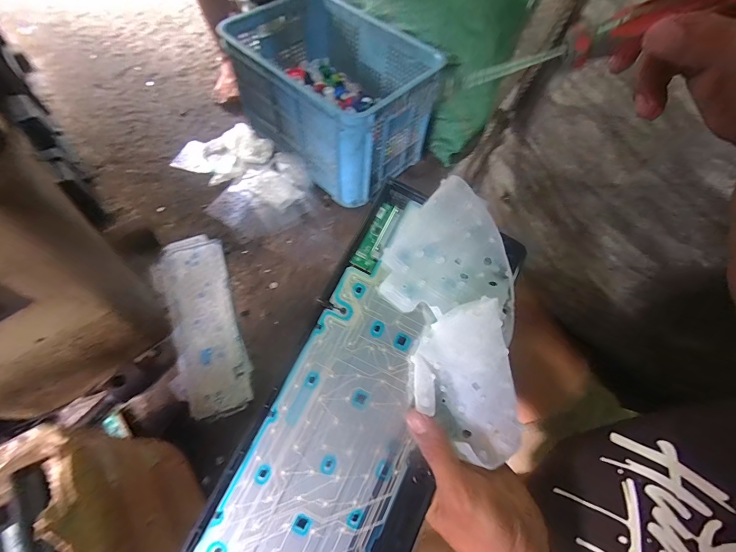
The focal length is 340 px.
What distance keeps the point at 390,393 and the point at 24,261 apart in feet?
1.55

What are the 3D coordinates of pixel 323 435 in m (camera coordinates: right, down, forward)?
(-0.034, 0.121, 0.260)

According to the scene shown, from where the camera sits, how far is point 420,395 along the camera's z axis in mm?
259

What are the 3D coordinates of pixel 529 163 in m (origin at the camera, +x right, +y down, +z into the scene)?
(0.306, -0.214, 0.652)

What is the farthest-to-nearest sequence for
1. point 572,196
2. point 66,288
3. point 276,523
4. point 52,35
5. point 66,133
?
point 52,35 > point 66,133 > point 572,196 > point 66,288 > point 276,523

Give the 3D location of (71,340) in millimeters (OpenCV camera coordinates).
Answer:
(-492, 106, 568)

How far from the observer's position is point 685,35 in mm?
177

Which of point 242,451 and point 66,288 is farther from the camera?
point 66,288

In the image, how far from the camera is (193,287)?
829 millimetres

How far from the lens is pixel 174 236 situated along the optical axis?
903 millimetres

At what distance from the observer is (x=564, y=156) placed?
548 millimetres

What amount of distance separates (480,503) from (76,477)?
38.9cm

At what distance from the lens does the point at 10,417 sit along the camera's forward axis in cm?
59.8

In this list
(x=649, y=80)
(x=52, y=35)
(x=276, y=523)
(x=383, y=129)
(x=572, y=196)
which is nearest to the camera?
(x=649, y=80)

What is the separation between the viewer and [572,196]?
0.56 m

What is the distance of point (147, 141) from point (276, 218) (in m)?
0.48

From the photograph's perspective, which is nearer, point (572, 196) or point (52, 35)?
point (572, 196)

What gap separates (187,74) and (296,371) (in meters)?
1.35

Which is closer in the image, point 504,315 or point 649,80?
point 649,80

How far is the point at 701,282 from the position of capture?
0.45 metres

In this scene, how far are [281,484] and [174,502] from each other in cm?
34.9

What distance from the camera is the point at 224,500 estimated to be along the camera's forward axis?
0.801ft

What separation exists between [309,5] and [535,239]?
3.017ft
